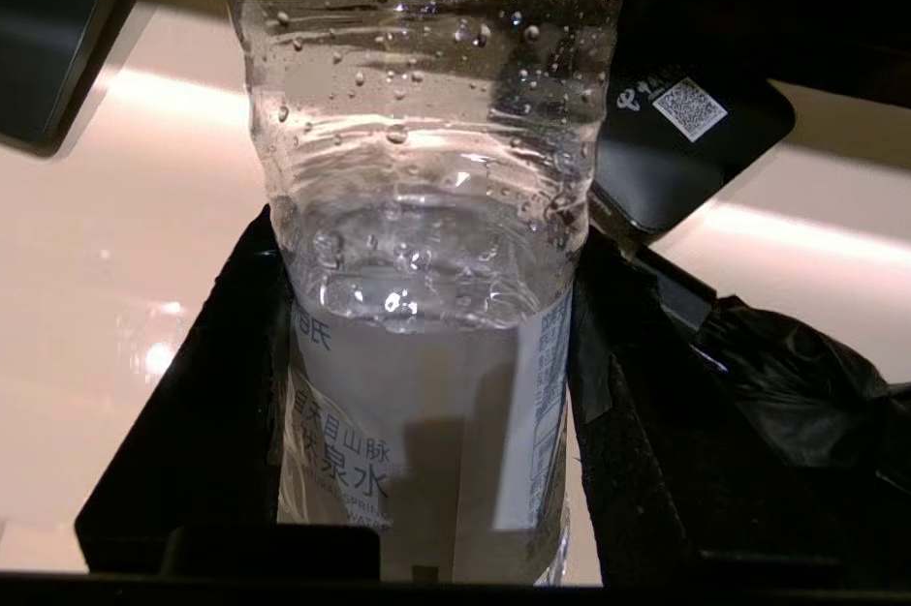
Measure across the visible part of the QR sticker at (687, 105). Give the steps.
True size ≈ 2.3 cm
Edges: (670, 88), (710, 128)
Apparent size = √((710 − 670)² + (128 − 88)²) = 57 px
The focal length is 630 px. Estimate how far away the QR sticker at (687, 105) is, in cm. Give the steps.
Distance = focal length × true size ÷ apparent size = 630 × 2.3 ÷ 57 = 25.4 cm
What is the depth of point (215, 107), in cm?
29.1
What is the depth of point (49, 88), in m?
0.273
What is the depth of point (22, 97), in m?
0.273
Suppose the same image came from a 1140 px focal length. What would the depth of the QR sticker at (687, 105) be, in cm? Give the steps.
Distance = focal length × true size ÷ apparent size = 1140 × 2.3 ÷ 57 = 46.0 cm
